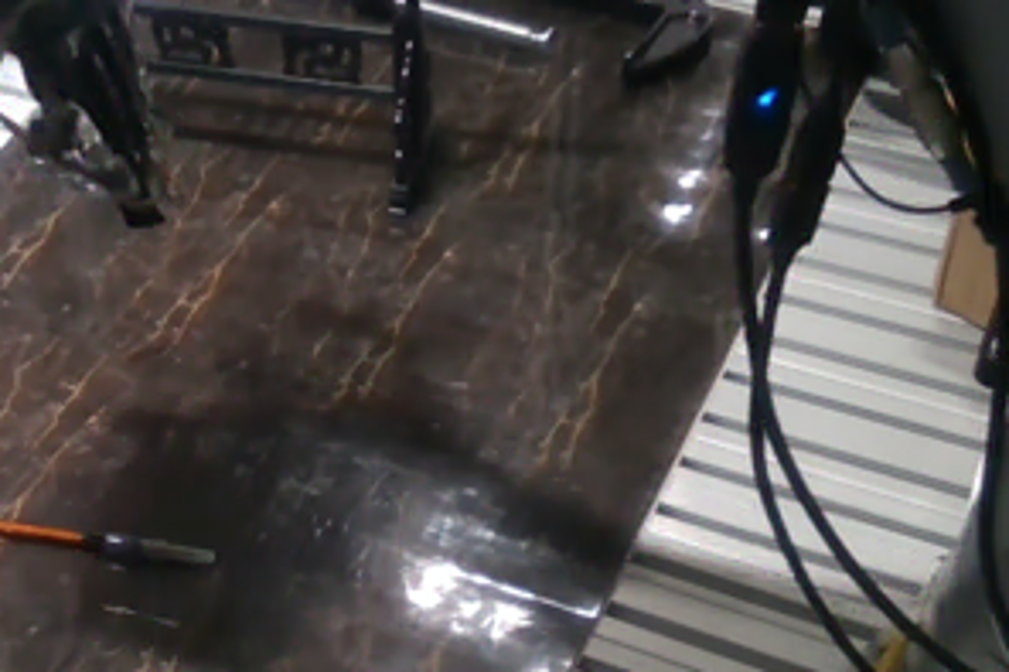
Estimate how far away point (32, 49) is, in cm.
72.7
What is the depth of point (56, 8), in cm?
71.5
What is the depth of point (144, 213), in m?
0.819
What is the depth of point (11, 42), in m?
0.727
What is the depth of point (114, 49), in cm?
77.4
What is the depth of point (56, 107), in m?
0.738
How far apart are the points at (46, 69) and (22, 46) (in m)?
0.016
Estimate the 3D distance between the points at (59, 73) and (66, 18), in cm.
2.6
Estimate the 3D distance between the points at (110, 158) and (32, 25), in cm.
7.7
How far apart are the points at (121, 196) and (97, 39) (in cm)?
8.0
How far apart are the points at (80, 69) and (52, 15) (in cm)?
3.8
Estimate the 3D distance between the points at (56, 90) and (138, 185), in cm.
8.4
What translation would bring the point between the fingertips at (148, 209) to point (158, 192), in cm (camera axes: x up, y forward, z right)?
0.9, -0.2, 0.6
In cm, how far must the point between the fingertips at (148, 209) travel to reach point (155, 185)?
1.3
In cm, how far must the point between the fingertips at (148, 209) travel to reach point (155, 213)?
1.5
